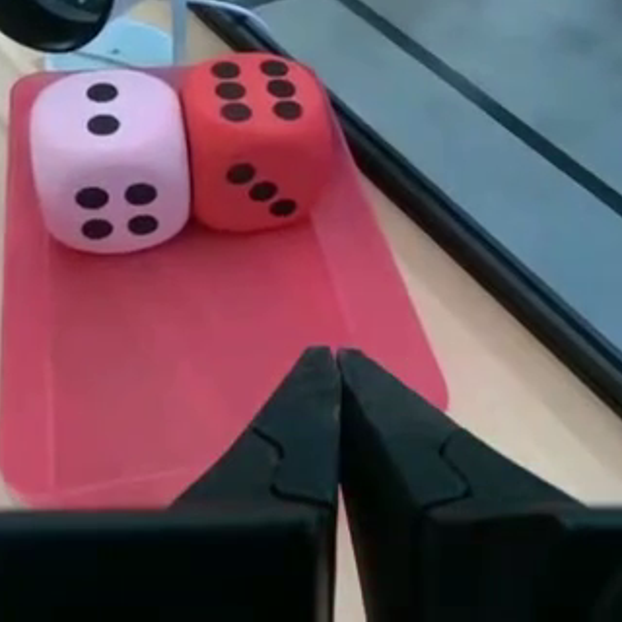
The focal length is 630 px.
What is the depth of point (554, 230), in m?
1.664
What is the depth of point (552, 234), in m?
1.654
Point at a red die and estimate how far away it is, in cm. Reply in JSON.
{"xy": [255, 105], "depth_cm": 34.9}
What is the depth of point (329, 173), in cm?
37.1
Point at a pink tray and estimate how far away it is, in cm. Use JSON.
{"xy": [156, 337], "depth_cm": 34.8}
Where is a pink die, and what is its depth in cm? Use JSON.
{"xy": [109, 154], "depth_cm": 32.1}
